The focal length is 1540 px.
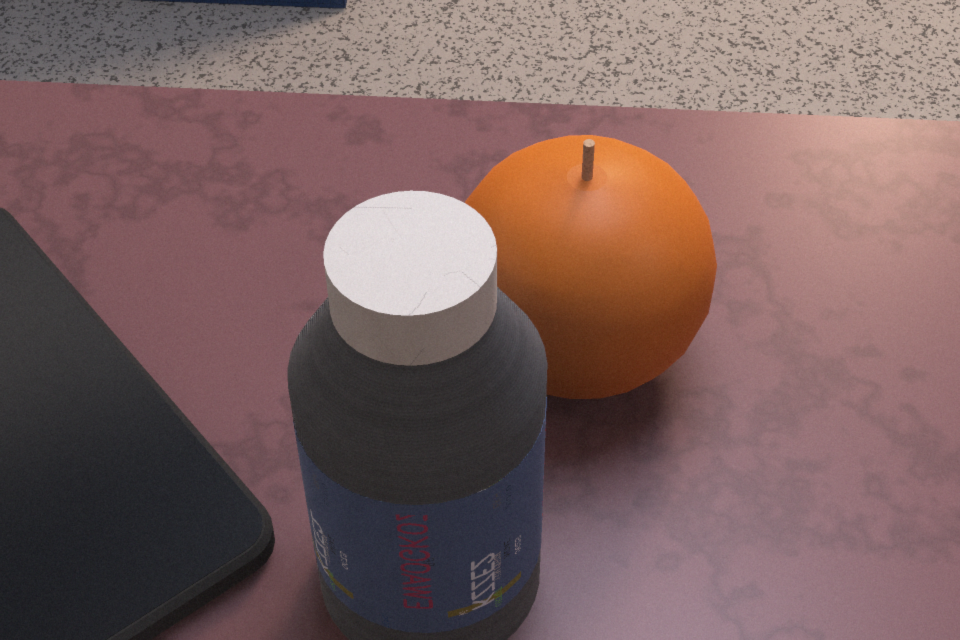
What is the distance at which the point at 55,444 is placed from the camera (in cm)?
35.6

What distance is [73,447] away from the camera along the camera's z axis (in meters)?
0.355

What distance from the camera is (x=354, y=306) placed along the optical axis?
0.848ft

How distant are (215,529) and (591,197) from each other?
111 mm

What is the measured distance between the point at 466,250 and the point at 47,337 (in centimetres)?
15.4

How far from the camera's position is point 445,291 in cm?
25.9

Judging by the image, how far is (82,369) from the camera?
371mm

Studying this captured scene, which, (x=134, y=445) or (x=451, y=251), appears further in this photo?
(x=134, y=445)

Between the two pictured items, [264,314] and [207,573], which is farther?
[264,314]

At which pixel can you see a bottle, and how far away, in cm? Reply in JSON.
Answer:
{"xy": [420, 427], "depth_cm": 27.0}

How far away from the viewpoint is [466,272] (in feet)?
0.860

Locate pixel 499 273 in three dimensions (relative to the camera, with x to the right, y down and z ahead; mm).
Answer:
(4, -10, 339)

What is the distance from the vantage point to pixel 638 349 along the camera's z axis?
341mm

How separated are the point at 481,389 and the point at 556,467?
0.093m

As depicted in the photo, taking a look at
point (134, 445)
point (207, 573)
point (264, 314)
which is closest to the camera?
point (207, 573)

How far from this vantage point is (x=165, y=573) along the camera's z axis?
1.091 feet

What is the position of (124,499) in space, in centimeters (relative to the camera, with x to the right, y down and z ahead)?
(-8.0, 4.0, 34.6)

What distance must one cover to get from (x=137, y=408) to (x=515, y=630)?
0.105 m
